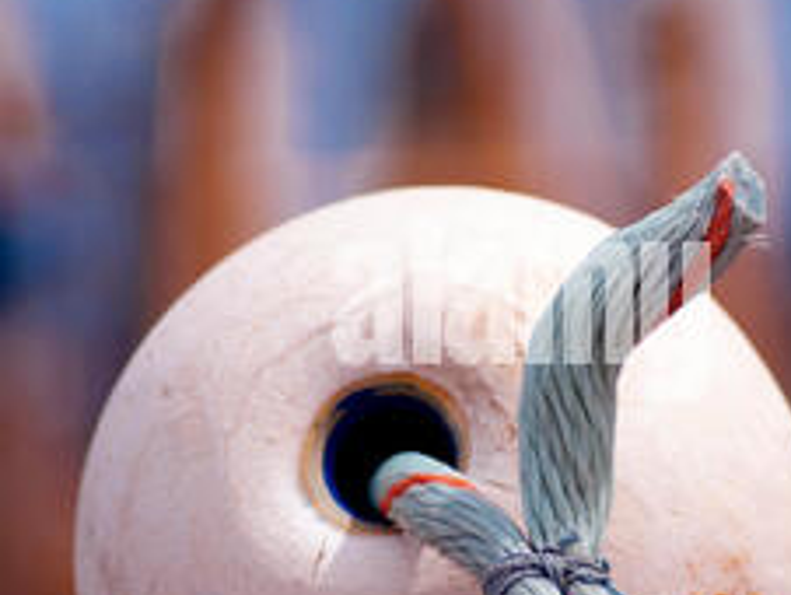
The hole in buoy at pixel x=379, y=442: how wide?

About 2.9 centimetres.

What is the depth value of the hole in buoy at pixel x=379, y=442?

It's roughly 58.1 centimetres from the lens.

